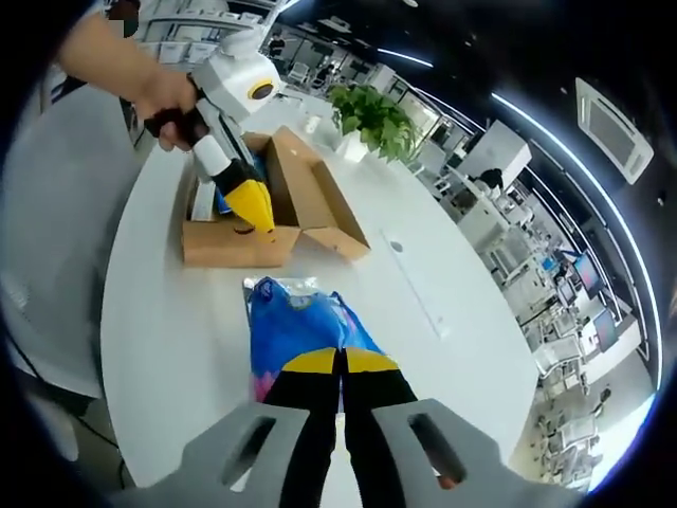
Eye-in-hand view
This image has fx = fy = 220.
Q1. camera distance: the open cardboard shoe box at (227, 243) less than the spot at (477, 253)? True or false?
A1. True.

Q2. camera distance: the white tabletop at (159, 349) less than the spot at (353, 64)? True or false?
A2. True.

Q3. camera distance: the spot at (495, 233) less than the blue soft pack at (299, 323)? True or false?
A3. False.

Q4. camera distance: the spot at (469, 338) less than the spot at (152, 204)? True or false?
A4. False.

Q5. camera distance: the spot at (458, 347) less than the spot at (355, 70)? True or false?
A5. True.

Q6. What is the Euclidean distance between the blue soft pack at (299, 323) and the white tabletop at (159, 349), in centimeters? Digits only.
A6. 19.8

